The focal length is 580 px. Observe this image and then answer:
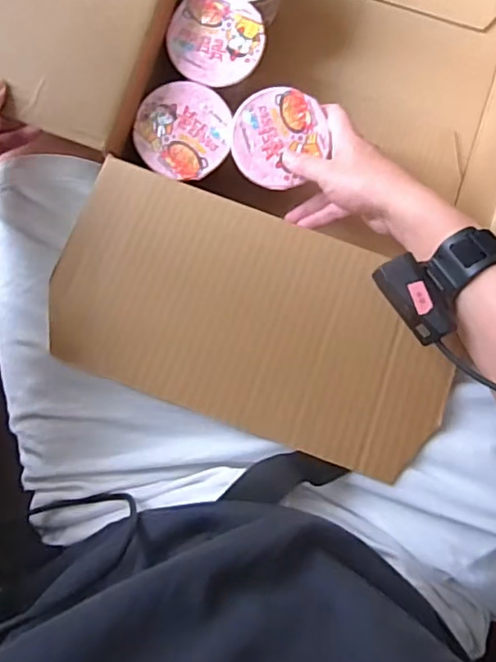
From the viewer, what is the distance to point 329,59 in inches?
25.31

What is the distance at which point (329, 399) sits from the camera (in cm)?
49.5

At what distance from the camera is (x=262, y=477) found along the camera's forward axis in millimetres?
487

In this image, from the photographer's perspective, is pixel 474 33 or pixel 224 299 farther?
pixel 474 33

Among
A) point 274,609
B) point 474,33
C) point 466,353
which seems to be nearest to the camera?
point 274,609

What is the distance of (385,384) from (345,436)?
0.176ft

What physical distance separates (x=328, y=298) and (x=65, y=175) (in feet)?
0.89

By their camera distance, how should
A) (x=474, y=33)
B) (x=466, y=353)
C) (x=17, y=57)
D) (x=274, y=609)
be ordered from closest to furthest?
(x=274, y=609)
(x=466, y=353)
(x=17, y=57)
(x=474, y=33)

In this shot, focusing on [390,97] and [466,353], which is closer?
[466,353]

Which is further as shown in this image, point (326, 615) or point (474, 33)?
point (474, 33)

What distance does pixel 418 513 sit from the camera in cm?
49.7

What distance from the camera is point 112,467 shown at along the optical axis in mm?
518

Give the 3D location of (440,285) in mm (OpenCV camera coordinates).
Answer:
(149, -39, 438)

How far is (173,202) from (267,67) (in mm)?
250

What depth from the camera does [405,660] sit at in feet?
1.02

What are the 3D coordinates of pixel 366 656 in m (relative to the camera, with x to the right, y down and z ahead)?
(0.059, 0.153, 0.312)

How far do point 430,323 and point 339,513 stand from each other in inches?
7.00

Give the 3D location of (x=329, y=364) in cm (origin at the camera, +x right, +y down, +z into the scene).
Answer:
(7.1, 2.2, 49.7)

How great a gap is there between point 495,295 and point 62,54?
421 mm

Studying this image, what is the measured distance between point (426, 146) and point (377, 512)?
0.41 m

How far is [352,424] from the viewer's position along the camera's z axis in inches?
19.39

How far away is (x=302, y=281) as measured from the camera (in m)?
0.50

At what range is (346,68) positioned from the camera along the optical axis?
0.65m
